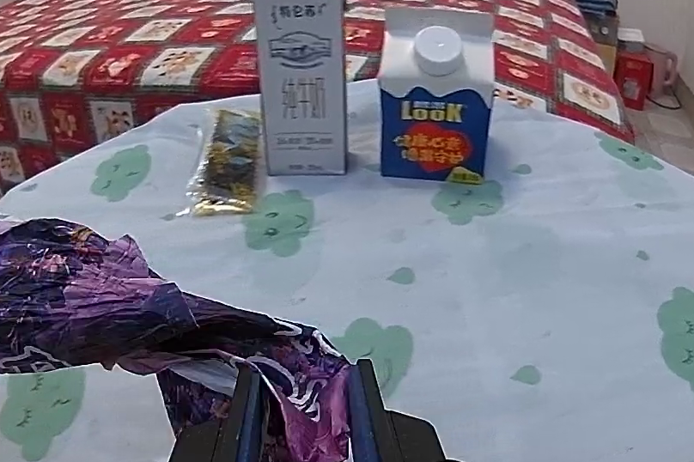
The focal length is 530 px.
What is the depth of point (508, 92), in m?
0.498
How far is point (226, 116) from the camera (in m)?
0.396
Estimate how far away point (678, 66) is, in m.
1.908
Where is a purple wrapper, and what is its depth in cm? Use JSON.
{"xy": [11, 294], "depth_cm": 12.5}
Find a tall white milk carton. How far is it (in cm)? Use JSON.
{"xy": [302, 74], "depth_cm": 32.3}
